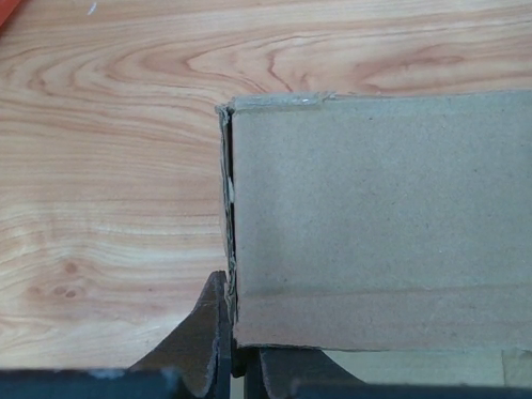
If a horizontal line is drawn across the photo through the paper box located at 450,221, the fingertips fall below it.
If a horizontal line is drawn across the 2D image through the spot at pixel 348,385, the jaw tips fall above it.
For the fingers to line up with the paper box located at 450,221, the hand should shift 4.5 cm right.
